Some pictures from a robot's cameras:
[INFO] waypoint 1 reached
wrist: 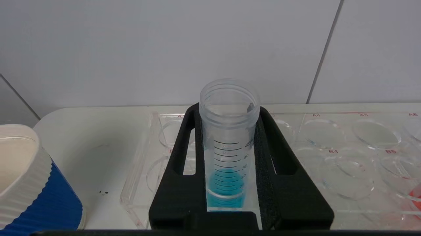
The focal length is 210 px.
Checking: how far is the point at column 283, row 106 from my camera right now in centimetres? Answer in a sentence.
The camera depth at the point at column 283, row 106 is 28.8 centimeters.

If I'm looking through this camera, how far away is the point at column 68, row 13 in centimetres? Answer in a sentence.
The distance between the lens and the point at column 68, row 13 is 21.6 centimeters.

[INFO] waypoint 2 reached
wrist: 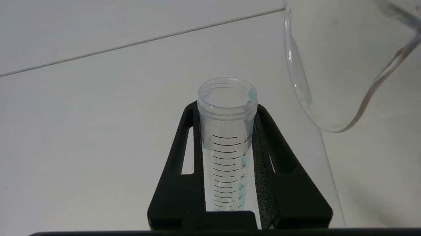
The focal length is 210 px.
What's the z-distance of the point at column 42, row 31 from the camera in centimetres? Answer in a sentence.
The camera sees the point at column 42, row 31 at a depth of 41.3 centimeters.

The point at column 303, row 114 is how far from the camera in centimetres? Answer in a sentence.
The distance from the camera to the point at column 303, row 114 is 36.4 centimeters.

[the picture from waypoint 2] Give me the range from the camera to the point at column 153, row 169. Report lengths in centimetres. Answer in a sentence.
The range from the camera to the point at column 153, row 169 is 36.9 centimeters.

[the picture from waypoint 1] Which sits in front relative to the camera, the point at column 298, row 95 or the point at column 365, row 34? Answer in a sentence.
Of the point at column 298, row 95 and the point at column 365, row 34, the shallower in depth is the point at column 365, row 34.

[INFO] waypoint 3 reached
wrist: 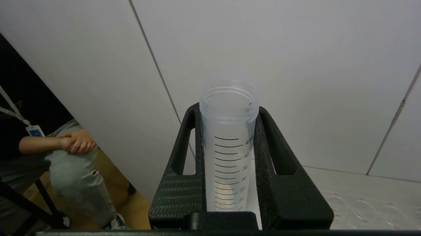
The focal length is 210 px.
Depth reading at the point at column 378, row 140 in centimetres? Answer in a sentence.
From where the picture was taken, the point at column 378, row 140 is about 37.0 centimeters away.

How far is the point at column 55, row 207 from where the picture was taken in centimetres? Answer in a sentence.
The camera depth at the point at column 55, row 207 is 140.4 centimeters.

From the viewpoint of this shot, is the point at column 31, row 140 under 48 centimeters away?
no

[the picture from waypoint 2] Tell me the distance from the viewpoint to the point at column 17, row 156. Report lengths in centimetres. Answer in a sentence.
The point at column 17, row 156 lies at roughly 39.3 centimeters from the camera.

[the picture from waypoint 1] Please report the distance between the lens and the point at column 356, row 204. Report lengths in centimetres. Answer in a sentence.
The range from the camera to the point at column 356, row 204 is 16.9 centimeters.

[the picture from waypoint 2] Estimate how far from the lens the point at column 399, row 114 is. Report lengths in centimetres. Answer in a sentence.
The range from the camera to the point at column 399, row 114 is 20.1 centimeters.

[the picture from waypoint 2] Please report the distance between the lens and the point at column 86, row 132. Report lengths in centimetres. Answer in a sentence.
The point at column 86, row 132 appears at a camera distance of 38.3 centimeters.

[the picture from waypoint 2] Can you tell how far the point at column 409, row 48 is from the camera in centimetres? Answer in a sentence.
The depth of the point at column 409, row 48 is 17.6 centimeters.

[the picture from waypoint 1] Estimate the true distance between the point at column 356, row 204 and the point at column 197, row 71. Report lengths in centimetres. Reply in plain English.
Straight-line distance, the point at column 356, row 204 to the point at column 197, row 71: 20.5 centimeters.

